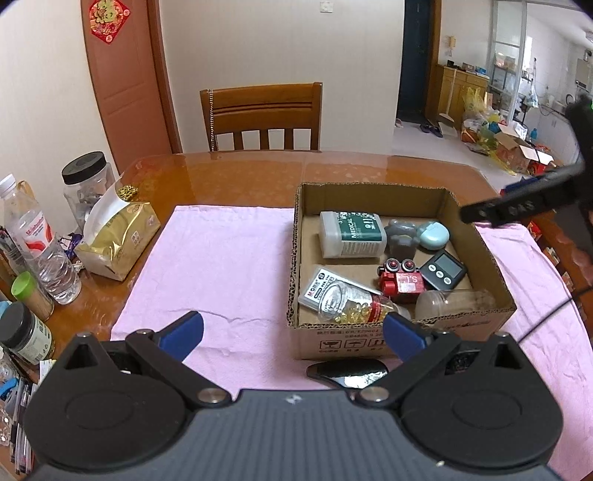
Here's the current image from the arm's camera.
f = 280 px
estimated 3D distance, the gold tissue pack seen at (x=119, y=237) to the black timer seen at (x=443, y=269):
46 cm
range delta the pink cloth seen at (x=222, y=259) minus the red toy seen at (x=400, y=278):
9 cm
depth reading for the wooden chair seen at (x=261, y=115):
80 cm
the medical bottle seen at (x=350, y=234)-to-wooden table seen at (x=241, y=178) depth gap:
22 cm
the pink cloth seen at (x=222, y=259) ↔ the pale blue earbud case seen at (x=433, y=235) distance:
31 cm
